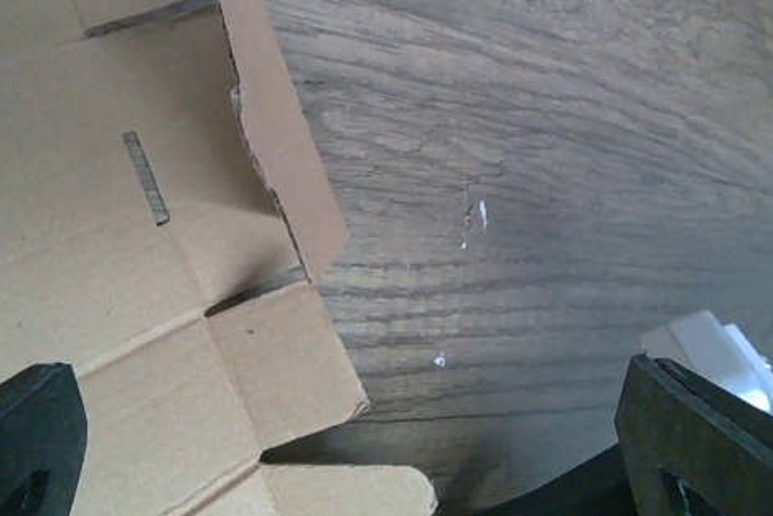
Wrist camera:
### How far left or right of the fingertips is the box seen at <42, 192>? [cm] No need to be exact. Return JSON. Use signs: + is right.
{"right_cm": -9}

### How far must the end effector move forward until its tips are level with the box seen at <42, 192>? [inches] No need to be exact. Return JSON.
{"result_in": 4}

